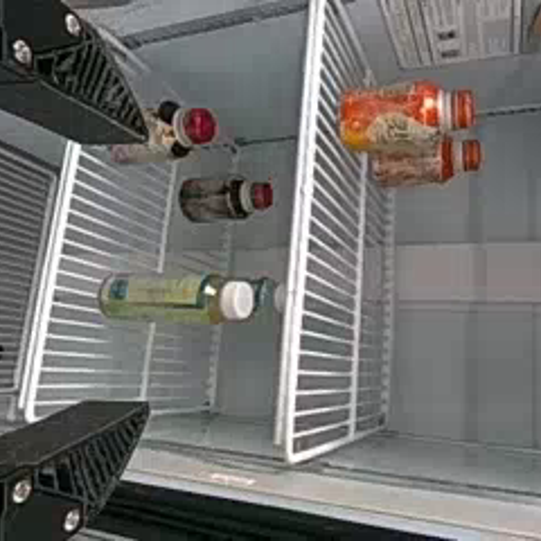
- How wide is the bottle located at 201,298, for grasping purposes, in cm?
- 4.5 centimeters wide.
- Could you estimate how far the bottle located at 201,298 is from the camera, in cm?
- Close to 51.7 centimeters.
